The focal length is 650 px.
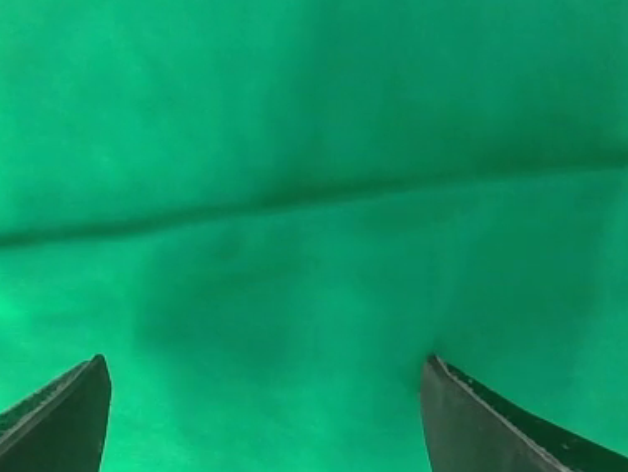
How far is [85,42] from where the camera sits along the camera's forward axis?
0.141m

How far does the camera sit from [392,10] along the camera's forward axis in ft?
0.433

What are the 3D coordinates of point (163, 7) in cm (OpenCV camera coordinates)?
(-3.1, -4.7, 13.7)

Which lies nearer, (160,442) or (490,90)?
(490,90)

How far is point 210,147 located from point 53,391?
0.061 metres

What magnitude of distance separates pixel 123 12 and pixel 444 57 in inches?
2.64

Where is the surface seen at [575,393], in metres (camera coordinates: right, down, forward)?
(0.059, 0.036, 0.149)

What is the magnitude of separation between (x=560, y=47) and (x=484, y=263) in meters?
0.045

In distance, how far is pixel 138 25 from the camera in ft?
0.455

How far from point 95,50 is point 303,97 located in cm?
4.7

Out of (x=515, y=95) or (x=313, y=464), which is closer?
(x=515, y=95)

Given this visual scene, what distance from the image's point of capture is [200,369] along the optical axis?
0.522 ft

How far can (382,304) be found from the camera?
14.9cm

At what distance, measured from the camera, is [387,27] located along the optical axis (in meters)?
0.133

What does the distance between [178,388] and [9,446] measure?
0.072 m

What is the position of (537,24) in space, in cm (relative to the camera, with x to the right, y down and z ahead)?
(4.2, -4.0, 13.0)

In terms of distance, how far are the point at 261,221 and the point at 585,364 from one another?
7.9cm

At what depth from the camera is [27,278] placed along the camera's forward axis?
158 millimetres

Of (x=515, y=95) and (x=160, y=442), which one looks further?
(x=160, y=442)

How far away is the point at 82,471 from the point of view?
0.121 metres

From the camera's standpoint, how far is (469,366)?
15.1 centimetres
